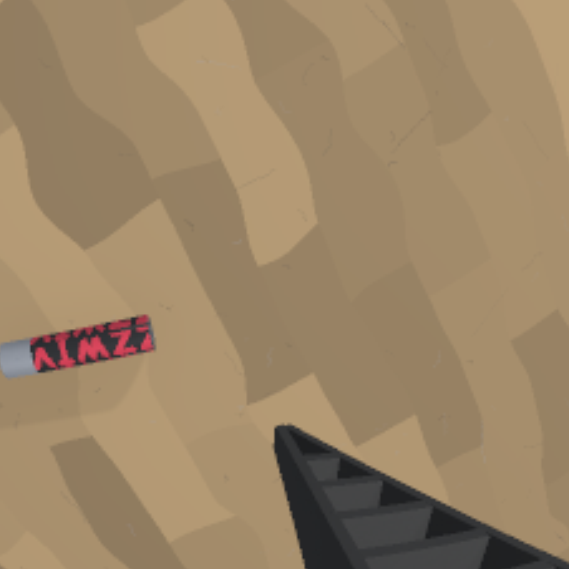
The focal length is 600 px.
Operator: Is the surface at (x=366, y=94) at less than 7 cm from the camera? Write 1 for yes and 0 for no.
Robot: 0
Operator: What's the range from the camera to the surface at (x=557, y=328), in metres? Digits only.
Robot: 0.199
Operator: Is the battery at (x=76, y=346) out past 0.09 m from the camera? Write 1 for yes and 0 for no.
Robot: 1
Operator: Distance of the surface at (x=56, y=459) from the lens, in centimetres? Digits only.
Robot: 17.3
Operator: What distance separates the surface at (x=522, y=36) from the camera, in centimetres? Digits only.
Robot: 17.1
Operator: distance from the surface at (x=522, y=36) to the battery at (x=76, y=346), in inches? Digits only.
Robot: 6.5
